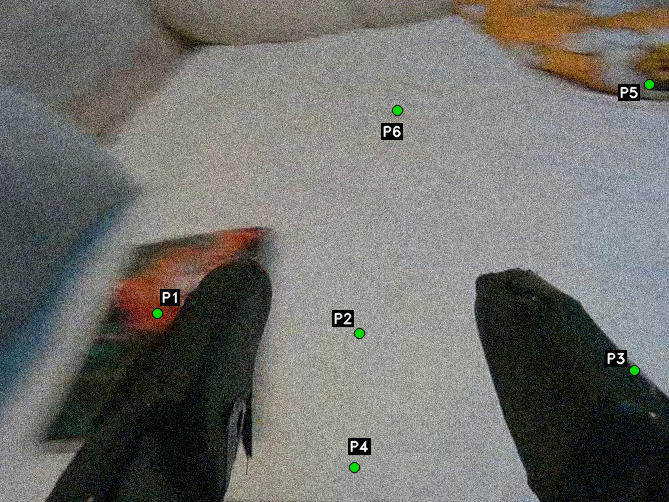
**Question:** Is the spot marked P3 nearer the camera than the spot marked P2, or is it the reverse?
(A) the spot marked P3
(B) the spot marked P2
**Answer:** (A)

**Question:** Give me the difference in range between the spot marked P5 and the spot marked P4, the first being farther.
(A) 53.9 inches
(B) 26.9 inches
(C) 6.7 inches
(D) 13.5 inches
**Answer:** (D)

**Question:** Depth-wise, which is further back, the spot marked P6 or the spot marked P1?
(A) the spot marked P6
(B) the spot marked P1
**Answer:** (A)

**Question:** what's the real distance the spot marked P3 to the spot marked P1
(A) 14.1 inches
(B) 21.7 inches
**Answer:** (A)

